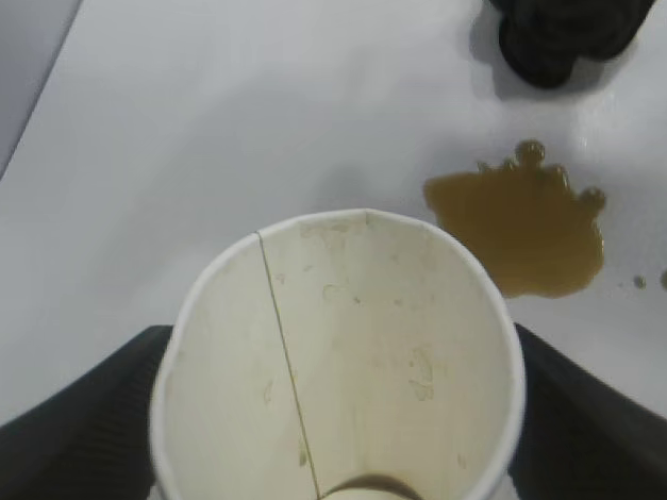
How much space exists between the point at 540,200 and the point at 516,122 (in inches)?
1.98

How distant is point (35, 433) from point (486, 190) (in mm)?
277

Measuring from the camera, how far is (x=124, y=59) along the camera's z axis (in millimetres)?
380

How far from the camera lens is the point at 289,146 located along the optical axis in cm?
34.3

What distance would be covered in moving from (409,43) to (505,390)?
281mm

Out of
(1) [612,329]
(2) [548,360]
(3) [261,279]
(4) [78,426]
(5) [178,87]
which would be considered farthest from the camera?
(5) [178,87]

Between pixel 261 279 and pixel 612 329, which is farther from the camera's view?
pixel 612 329

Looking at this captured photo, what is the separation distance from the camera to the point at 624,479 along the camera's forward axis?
0.072 m

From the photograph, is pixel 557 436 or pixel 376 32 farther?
pixel 376 32

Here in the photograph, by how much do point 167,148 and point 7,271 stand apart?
125 millimetres

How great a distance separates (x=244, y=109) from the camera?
35.6 cm

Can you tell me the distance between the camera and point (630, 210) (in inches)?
11.96

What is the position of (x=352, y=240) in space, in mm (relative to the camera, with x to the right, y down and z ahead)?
(5, -2, 136)

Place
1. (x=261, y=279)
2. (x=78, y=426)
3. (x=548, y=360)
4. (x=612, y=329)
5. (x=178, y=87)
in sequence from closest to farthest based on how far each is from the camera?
(x=78, y=426) → (x=548, y=360) → (x=261, y=279) → (x=612, y=329) → (x=178, y=87)

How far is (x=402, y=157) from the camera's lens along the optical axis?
327 millimetres

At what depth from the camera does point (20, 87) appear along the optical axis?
373 mm

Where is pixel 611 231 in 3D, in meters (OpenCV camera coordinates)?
(0.152, -0.010, 0.301)

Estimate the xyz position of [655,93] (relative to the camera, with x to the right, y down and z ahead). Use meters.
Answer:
(0.188, -0.092, 0.319)

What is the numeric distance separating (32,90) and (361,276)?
13.45 inches

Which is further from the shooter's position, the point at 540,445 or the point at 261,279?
the point at 261,279

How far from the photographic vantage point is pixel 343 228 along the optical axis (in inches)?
5.32

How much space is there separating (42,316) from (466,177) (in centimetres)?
26.8

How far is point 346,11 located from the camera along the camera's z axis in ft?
1.179
